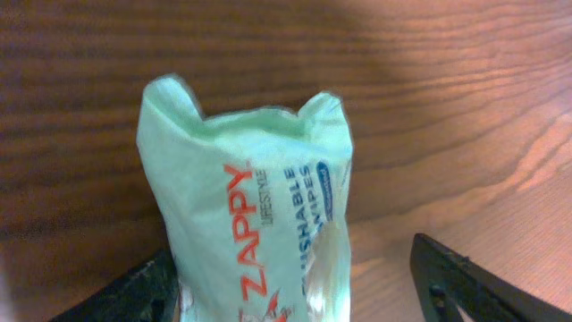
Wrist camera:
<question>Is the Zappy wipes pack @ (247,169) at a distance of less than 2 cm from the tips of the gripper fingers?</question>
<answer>No.</answer>
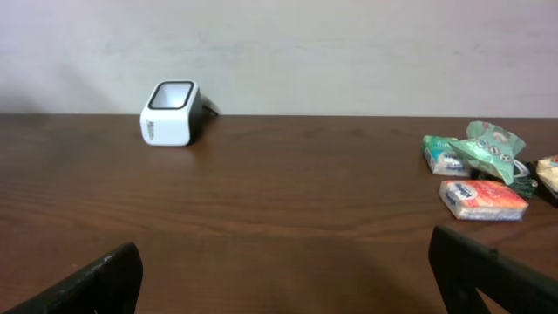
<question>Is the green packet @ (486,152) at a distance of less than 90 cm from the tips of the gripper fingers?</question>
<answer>Yes.</answer>
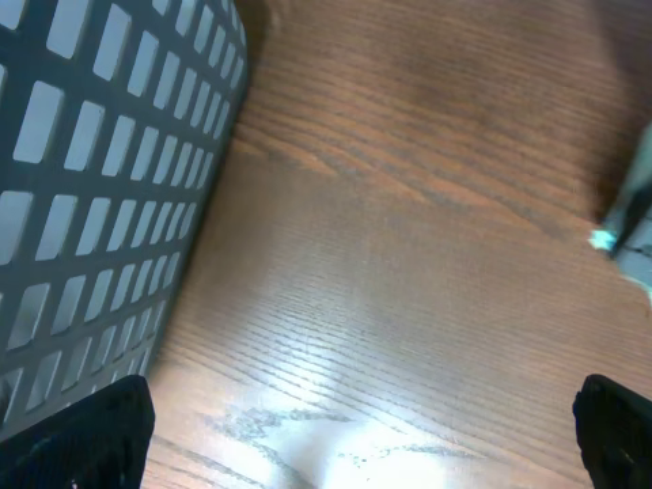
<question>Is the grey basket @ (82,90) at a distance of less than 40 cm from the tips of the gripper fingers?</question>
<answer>Yes.</answer>
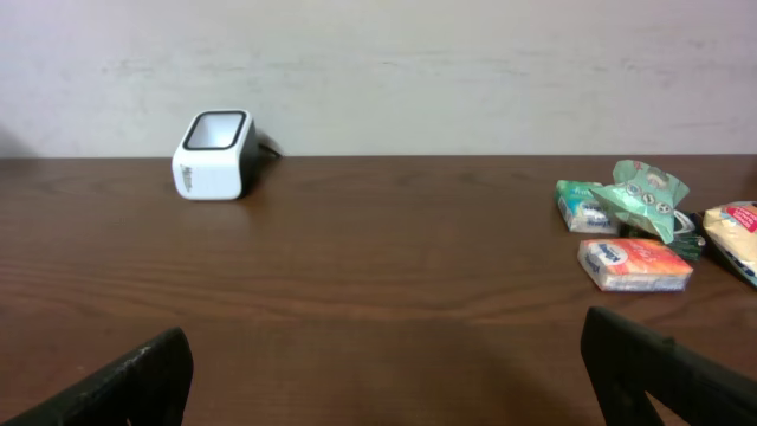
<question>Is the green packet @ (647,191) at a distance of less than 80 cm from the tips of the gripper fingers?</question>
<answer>Yes.</answer>
